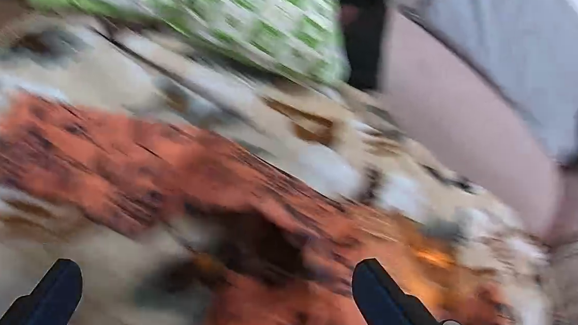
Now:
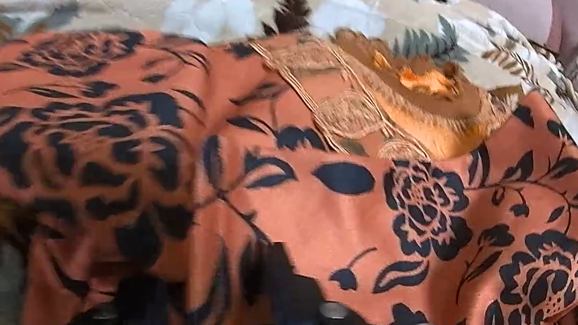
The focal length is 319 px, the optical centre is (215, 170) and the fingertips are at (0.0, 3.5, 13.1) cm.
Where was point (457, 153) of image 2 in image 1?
[437, 307]
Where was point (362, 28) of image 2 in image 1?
[408, 210]
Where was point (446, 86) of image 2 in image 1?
[444, 263]
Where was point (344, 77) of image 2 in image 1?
[390, 246]
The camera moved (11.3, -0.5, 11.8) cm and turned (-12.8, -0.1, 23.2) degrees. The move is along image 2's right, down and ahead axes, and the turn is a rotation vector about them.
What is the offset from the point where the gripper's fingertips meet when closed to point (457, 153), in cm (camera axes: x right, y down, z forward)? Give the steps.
Same point in image 1: (437, 307)
Lens distortion: too large to triangulate
Depth by eye ≈ 18.3 cm
Right of the camera ≈ 17.7 cm
Down from the camera ≈ -1.2 cm
From the fingertips = (right, down, depth) - fingertips = (17.7, -1.2, 18.3) - (0.0, 3.5, 13.1) = (17.7, -4.7, 5.2) cm
Between the fingers? no
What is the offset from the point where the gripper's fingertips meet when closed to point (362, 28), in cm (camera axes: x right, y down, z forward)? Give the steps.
Same point in image 1: (408, 210)
Lens distortion: too large to triangulate
Depth by eye ≈ 25.7 cm
Right of the camera ≈ 14.0 cm
Down from the camera ≈ -13.4 cm
From the fingertips = (right, down, depth) - fingertips = (14.0, -13.4, 25.7) - (0.0, 3.5, 13.1) = (14.0, -16.9, 12.6) cm
Between the fingers? no
